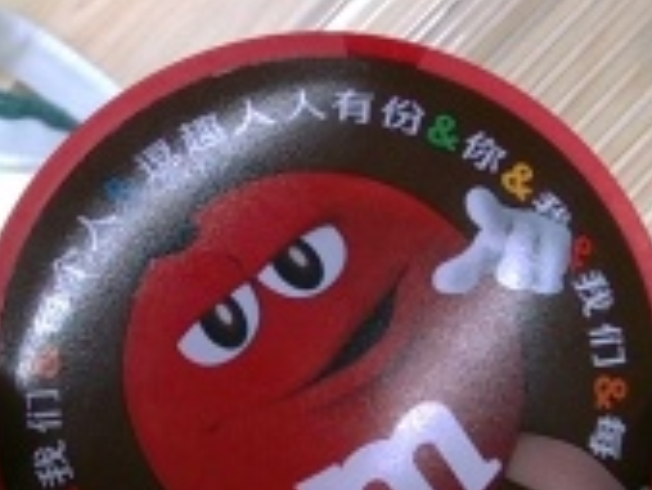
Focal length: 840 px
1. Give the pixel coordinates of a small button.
not in the image
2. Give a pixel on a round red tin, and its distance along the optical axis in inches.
(329, 387), 2.6 inches
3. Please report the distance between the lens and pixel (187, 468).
about 2.6 inches
